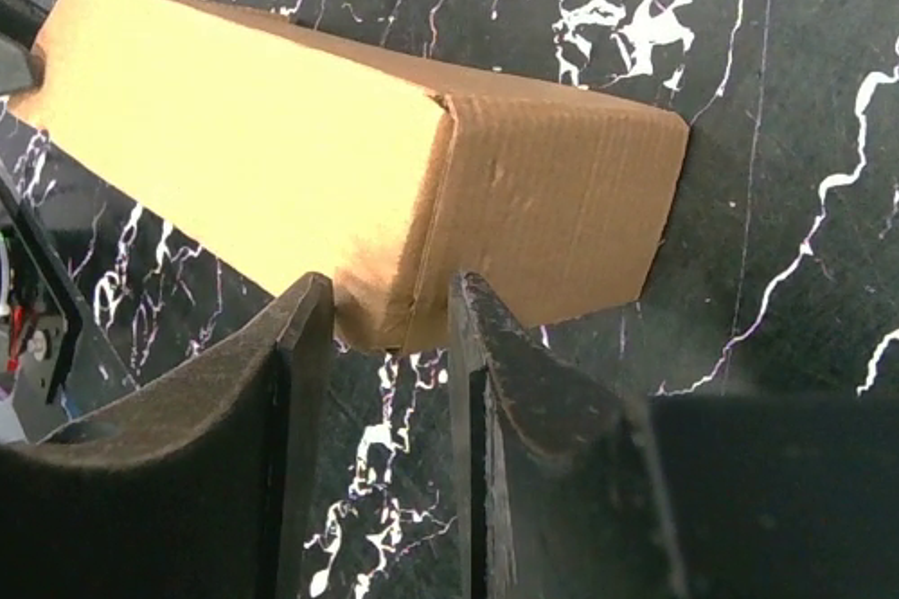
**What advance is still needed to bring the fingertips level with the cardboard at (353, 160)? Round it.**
Only counting the approach direction, the cardboard at (353, 160) is forward of the fingertip plane by 2 cm.

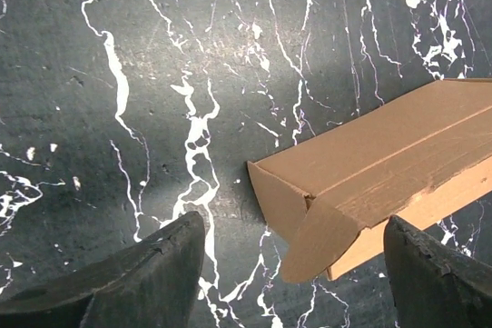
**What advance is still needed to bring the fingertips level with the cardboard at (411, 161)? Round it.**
Only counting the approach direction, the cardboard at (411, 161) is forward of the fingertip plane by 4 cm.

